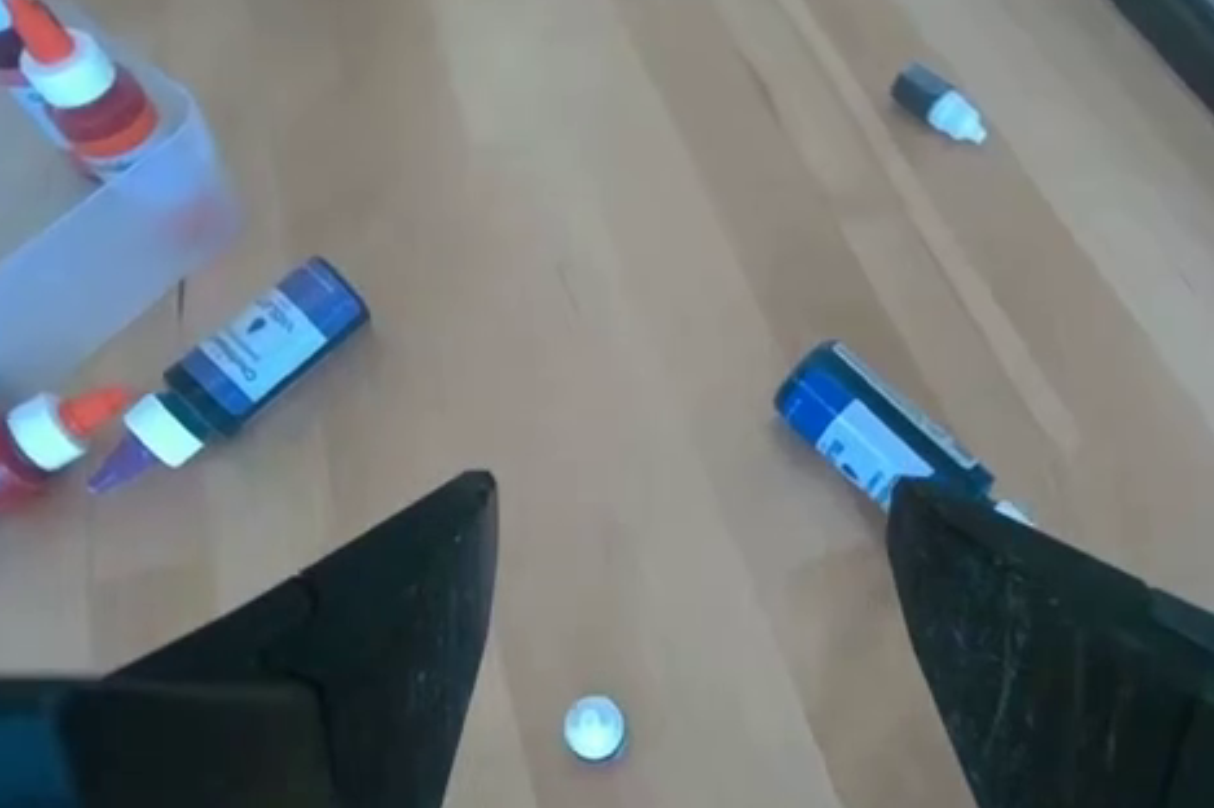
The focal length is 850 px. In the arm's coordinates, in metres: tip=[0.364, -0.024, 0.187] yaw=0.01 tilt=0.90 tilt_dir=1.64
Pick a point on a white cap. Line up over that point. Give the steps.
White cap: at (156, 426)
Spot straight below the gripper: (688, 751)
Offset right in the picture ≈ -0.192 m
Offset up in the picture ≈ 0.107 m
Picture right, in the arm's axes = (cos(yaw), sin(yaw)) = (cos(0.01), sin(0.01)) = (1.000, 0.010)
Picture up, in the arm's axes = (-sin(yaw), cos(yaw)) = (-0.010, 1.000)
Move = offset right × picture right + offset up × picture up = -0.192 × (1.000, 0.010) + 0.107 × (-0.010, 1.000) = (-0.193, 0.105) m
Goal = tip + move = (0.364, -0.024) + (-0.193, 0.105) = (0.171, 0.081) m
Distance to move = √((-0.193)² + 0.105²) = 0.220 m
Lined up to begin with (within 0.02 m)? 0.220 ≥ 0.02, so no
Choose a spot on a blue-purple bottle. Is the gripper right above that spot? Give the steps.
Blue-purple bottle: at (252, 358)
Spot straight below the gripper: (688, 751)
Offset right in the picture ≈ -0.161 m
Offset up in the picture ≈ 0.134 m
Picture right, in the arm's axes = (cos(yaw), sin(yaw)) = (cos(0.01), sin(0.01)) = (1.000, 0.010)
Picture up, in the arm's axes = (-sin(yaw), cos(yaw)) = (-0.010, 1.000)
Move = offset right × picture right + offset up × picture up = -0.161 × (1.000, 0.010) + 0.134 × (-0.010, 1.000) = (-0.162, 0.132) m
Goal = tip + move = (0.364, -0.024) + (-0.162, 0.132) = (0.202, 0.108) m
Distance to move = √((-0.162)² + 0.132²) = 0.209 m
Lined up (within 0.02 m)? 0.209 ≥ 0.02, so no
